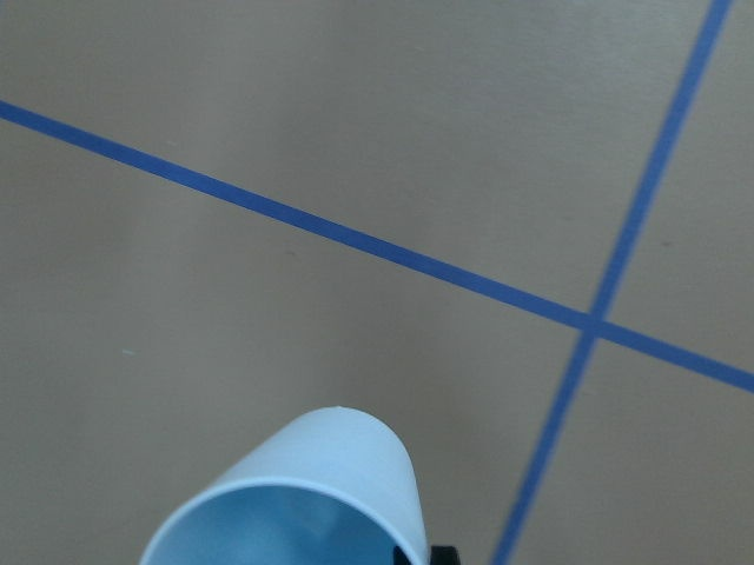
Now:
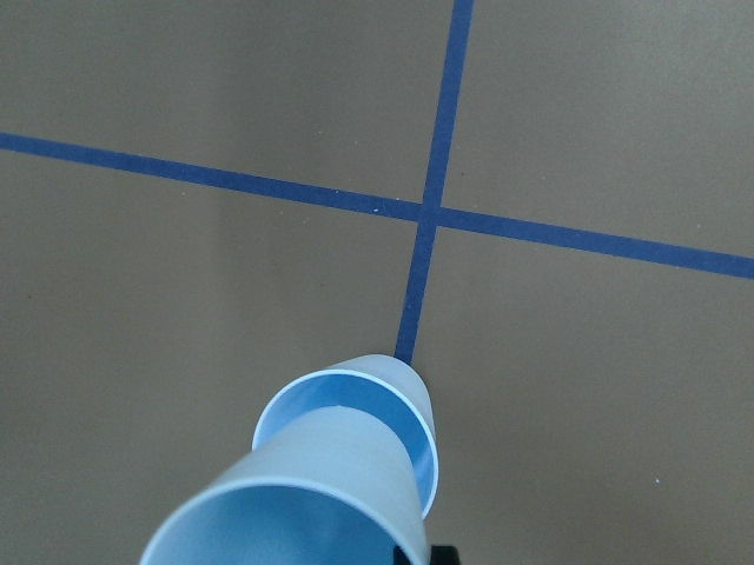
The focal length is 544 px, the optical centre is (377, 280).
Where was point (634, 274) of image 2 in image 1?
[128, 177]
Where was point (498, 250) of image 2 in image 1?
[28, 140]
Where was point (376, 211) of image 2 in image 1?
out of view
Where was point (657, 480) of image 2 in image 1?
[131, 350]
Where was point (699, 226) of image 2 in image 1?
[179, 144]
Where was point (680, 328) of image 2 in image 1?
[158, 227]
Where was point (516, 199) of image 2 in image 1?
[45, 98]
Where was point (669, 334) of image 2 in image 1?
[150, 231]
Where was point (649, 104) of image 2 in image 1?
[153, 34]
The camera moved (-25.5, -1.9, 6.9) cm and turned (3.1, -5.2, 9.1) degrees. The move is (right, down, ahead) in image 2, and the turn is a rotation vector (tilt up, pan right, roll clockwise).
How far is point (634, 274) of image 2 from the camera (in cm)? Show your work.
In image 1: (128, 177)
Lens distortion: small
Corrected for the turn = (128, 177) rotated by (-3.1, 5.2, -9.1) degrees = (177, 245)
Disparity in x = 177 - 634 = -457 px
Pixels from centre = 177 - 377 = -200 px
Depth = (focal length × move right - pixels from centre × move ahead) / disparity = (544 × (-25.5) - (-200) × 6.9) / (-457) = (-13872 - (-1380)) / (-457) = -12492 / (-457) = 27.3 cm
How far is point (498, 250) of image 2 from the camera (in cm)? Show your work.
In image 1: (28, 140)
Lens distortion: small
Corrected for the turn = (28, 140) rotated by (-3.1, 5.2, -9.1) degrees = (83, 227)
Disparity in x = 83 - 498 = -415 px
Pixels from centre = 83 - 377 = -294 px
Depth = (focal length × move right - pixels from centre × move ahead) / disparity = (544 × (-25.5) - (-294) × 6.9) / (-415) = (-13872 - (-2028.6)) / (-415) = -11843.4 / (-415) = 28.5 cm
